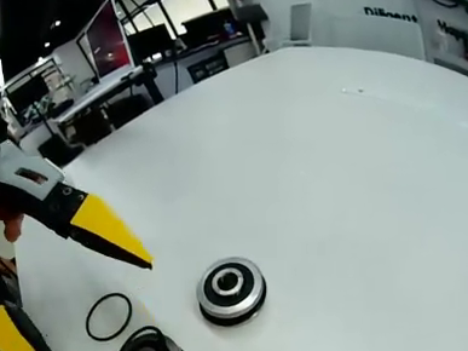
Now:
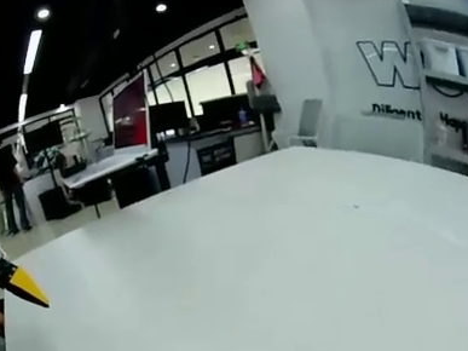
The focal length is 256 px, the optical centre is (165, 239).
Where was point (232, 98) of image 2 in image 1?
[215, 13]
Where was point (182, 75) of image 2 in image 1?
[157, 1]
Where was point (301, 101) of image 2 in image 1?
[288, 7]
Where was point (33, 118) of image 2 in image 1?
[13, 78]
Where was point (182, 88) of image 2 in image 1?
[160, 13]
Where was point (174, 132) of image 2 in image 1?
[161, 55]
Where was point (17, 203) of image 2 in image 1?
hidden
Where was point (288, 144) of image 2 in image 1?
[281, 46]
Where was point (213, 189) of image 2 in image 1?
[207, 93]
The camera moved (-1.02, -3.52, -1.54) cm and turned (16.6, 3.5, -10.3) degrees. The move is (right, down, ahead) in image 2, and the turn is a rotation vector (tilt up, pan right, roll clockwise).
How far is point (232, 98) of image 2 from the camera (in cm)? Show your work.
Same point in image 1: (215, 13)
Lens distortion: too large to triangulate
Estimated depth: about 267.6 cm
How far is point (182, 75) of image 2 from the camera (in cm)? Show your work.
Same point in image 1: (157, 1)
Lens distortion: too large to triangulate
Estimated depth: about 348.4 cm
